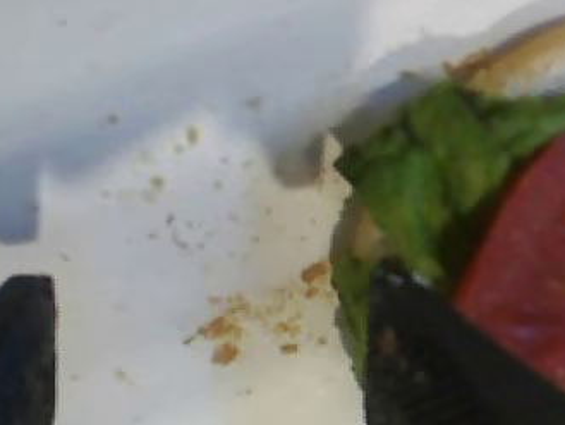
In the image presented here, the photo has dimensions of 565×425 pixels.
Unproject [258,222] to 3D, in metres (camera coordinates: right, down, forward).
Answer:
(-0.004, 0.002, 0.157)

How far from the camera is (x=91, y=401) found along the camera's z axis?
16.6 cm

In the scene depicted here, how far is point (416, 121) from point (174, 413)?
0.256 ft

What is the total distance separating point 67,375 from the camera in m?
0.161

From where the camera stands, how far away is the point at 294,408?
0.184 meters

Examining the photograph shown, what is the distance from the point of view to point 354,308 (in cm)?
16.2

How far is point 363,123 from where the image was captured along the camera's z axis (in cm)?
15.3

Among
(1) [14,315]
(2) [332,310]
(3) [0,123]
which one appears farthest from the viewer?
(2) [332,310]

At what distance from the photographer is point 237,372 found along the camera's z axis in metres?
0.174

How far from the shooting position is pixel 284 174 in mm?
153

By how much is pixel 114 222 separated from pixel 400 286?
5.8 cm

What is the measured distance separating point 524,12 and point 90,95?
0.255 feet

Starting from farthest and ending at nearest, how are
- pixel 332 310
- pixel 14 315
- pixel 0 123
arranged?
pixel 332 310 → pixel 0 123 → pixel 14 315

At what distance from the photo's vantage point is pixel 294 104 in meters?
0.146

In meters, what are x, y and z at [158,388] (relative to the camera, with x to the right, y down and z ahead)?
(-0.025, 0.035, 0.170)

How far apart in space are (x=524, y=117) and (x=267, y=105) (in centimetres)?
4.2

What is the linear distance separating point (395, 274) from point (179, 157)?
0.152 ft

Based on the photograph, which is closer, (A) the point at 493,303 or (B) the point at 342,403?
(A) the point at 493,303

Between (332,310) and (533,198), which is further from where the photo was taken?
(332,310)

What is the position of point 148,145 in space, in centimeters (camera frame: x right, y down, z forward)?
(-2.3, -1.1, 14.2)

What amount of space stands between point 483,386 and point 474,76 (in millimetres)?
73

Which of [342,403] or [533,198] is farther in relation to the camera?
[342,403]

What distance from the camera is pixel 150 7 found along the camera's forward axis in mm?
130
